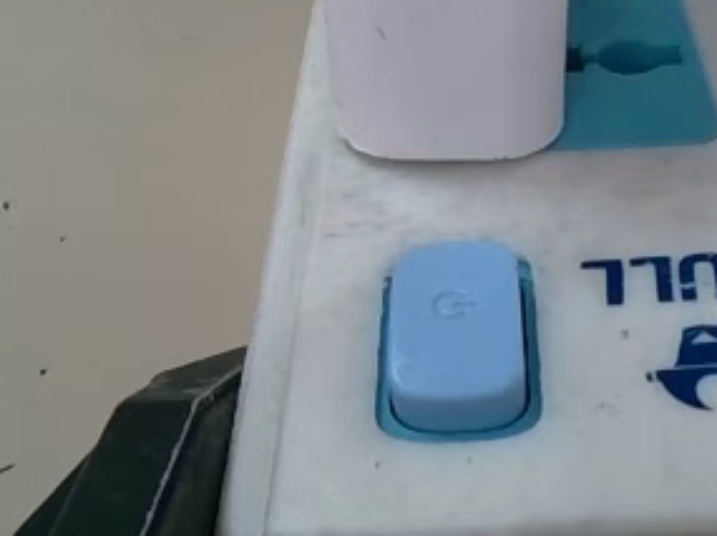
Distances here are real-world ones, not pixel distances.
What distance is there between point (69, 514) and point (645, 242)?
0.164ft

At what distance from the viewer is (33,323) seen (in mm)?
136

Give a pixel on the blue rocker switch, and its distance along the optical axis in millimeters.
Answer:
(454, 338), 75 millimeters

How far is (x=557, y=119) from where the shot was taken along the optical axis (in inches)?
3.67

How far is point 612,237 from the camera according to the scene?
3.34 inches

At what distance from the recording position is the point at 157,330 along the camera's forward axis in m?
0.134

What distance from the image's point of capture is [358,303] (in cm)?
8.4

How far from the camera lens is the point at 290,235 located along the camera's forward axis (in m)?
0.092

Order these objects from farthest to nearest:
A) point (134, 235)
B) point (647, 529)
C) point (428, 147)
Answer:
point (134, 235), point (428, 147), point (647, 529)

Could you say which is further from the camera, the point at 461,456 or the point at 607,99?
the point at 607,99

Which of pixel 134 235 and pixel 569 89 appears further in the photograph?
pixel 134 235

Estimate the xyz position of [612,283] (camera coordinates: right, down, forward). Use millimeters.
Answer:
(21, 1, 81)

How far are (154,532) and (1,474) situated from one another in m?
0.059

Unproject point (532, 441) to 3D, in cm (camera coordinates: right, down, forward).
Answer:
(1.3, 1.3, 7.1)

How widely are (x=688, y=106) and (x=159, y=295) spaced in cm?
7.5

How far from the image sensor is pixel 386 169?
0.312 ft

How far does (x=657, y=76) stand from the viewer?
0.100 meters

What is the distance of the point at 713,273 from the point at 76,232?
9.6 cm
